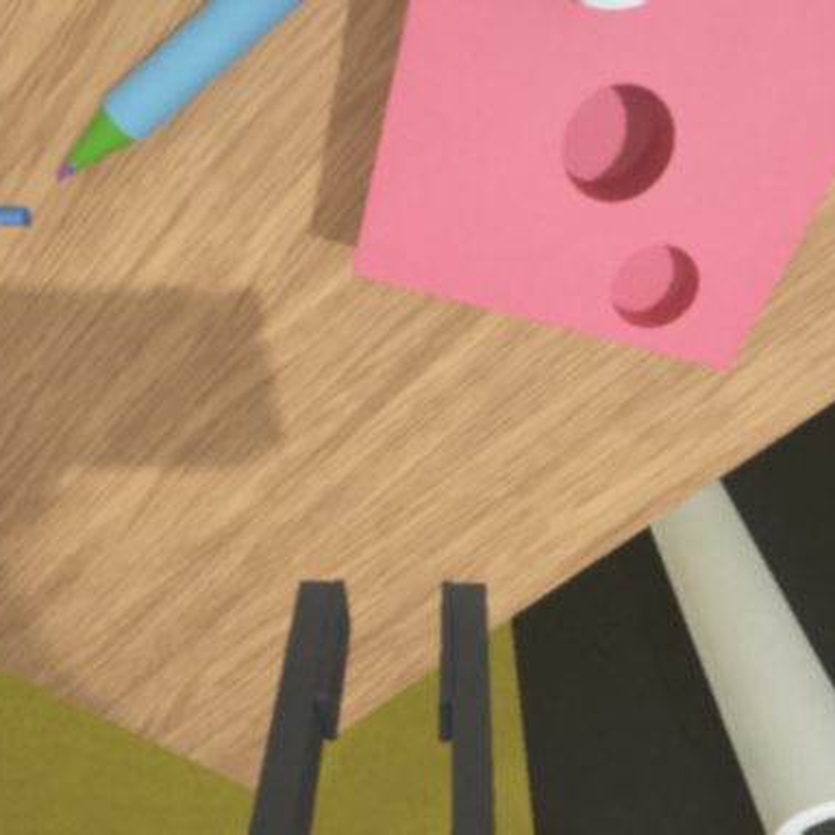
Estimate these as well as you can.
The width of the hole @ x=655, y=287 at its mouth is 29 millimeters.
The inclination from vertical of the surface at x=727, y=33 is 90 deg.
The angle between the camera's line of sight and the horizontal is 58 deg.
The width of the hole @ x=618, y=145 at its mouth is 34 millimeters.
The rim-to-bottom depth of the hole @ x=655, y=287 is 15 millimeters.
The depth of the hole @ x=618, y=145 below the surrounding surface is 27 millimeters.
